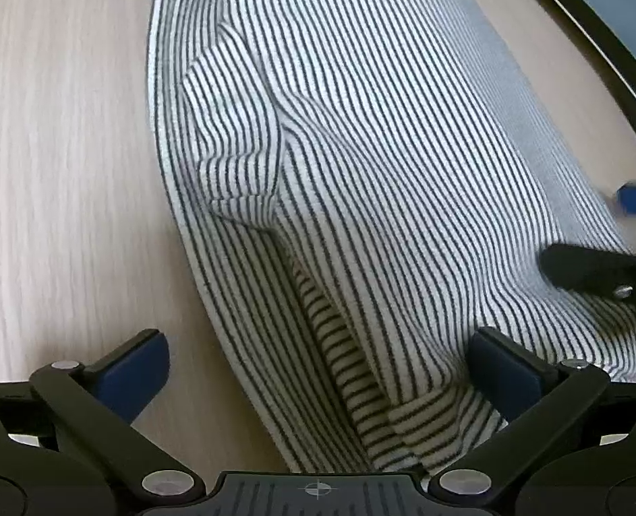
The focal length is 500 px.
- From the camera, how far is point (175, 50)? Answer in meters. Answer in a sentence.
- Measured from the camera, point (175, 50) is 0.205 meters away.
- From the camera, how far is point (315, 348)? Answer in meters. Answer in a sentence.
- Measured from the camera, point (315, 348) is 0.160 meters away.
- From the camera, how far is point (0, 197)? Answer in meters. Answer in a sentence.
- Measured from the camera, point (0, 197) is 0.162 meters away.
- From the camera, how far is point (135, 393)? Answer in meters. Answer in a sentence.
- Measured from the camera, point (135, 393) is 0.111 meters away.
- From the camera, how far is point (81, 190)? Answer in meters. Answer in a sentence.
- Measured from the camera, point (81, 190) is 0.175 meters away.
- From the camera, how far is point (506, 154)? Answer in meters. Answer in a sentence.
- Measured from the camera, point (506, 154) is 0.197 meters away.
